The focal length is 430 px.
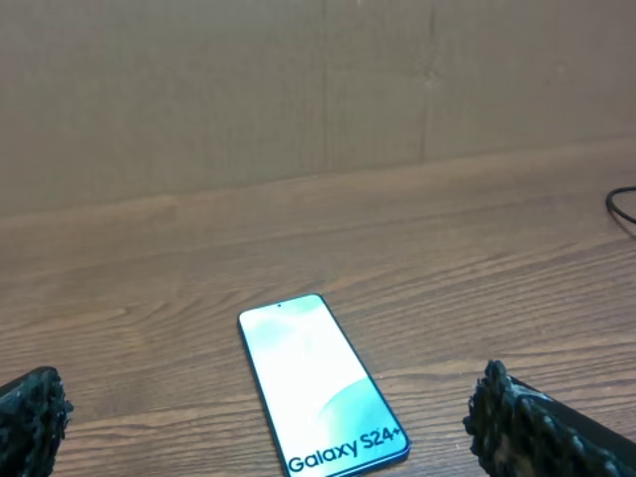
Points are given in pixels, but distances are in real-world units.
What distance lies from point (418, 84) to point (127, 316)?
468mm

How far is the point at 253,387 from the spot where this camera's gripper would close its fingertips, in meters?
0.221

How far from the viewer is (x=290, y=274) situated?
0.415 m

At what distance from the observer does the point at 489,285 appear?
393 millimetres

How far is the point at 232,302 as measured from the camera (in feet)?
1.245

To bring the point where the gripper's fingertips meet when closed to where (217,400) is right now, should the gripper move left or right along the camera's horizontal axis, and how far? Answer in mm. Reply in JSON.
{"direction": "left", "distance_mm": 59}

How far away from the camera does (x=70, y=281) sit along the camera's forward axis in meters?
0.413

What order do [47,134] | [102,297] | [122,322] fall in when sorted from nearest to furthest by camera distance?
[122,322] < [102,297] < [47,134]

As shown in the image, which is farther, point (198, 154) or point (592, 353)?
point (198, 154)

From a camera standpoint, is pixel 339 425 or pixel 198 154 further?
pixel 198 154

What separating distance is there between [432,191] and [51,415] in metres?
0.524

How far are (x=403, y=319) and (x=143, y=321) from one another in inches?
8.66

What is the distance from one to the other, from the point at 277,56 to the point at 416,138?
0.750 ft

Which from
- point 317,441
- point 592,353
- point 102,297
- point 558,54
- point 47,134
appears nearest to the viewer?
point 317,441

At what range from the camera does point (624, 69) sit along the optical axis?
2.160ft

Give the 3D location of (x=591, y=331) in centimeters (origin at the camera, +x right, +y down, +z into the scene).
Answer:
(20.5, 7.1, 34.3)

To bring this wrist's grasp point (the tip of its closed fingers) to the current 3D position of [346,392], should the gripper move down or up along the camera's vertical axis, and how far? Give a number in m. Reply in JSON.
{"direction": "down", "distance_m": 0.068}

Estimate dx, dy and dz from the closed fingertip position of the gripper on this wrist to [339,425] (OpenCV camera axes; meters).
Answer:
(0.023, 0.081, 0.170)

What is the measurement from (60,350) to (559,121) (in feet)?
2.343

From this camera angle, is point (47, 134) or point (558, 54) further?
point (558, 54)

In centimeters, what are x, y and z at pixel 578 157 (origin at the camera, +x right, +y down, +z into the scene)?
(36.4, -11.5, 63.8)

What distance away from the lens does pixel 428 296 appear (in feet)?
1.258

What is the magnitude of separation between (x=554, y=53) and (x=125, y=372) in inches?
26.15

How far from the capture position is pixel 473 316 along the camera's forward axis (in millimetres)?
361

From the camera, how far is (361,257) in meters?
0.437

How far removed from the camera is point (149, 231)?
19.53 inches

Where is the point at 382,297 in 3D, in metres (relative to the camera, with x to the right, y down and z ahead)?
(0.055, 0.051, 0.383)
